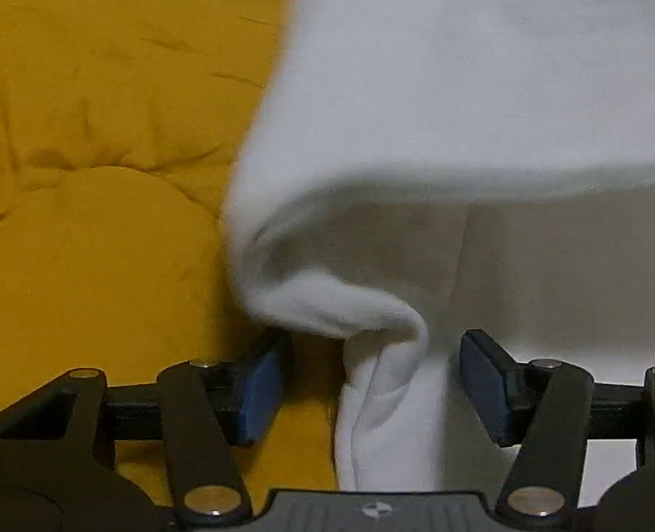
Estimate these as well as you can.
| the spot at pixel (568, 262) or the spot at pixel (318, 465) nearer camera | the spot at pixel (318, 465) |
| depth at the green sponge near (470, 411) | can't see any green sponge |
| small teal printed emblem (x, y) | not visible |
| 3D distance between the spot at pixel (513, 332) and the mustard-yellow quilted duvet near (27, 72) | 21 cm |
| estimated depth of the spot at pixel (524, 232) | 19 cm |
